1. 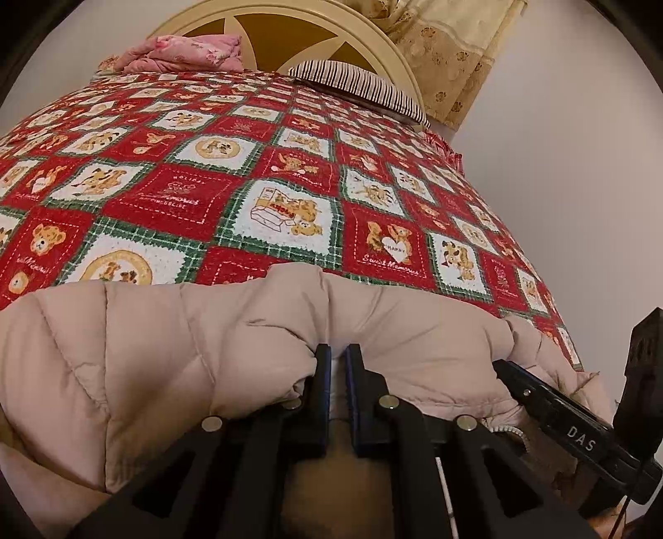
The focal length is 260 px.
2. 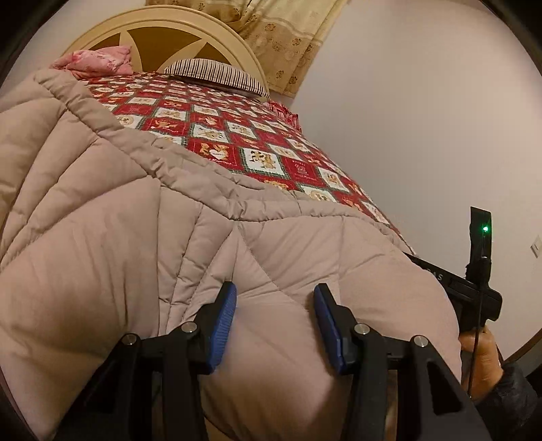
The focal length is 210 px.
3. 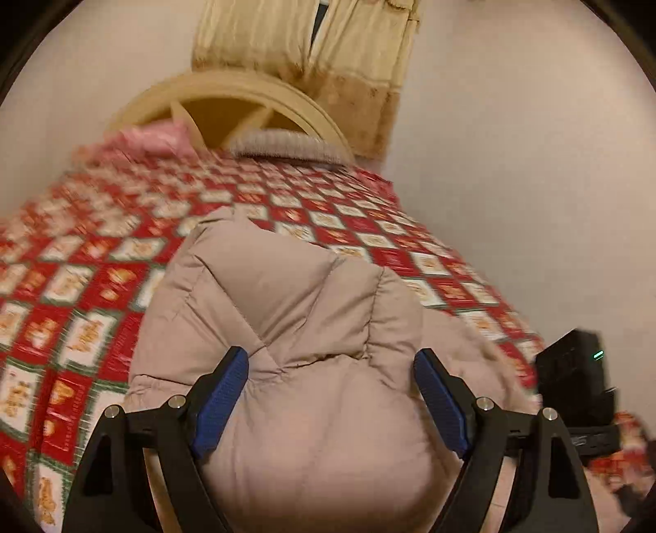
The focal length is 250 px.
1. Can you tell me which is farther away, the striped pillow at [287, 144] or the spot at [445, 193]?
spot at [445, 193]
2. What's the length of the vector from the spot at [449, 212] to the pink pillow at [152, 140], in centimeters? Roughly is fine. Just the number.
176
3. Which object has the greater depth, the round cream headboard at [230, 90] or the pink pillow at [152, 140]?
round cream headboard
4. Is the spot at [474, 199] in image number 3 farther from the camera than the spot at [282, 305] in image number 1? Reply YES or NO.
YES.
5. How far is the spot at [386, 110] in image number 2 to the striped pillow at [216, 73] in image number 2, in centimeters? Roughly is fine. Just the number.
118
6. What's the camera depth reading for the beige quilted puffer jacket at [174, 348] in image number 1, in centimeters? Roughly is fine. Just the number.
9
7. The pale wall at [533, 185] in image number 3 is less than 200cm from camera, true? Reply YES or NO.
YES.
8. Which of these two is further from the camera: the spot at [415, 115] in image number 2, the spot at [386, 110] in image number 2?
spot at [386, 110] in image number 2
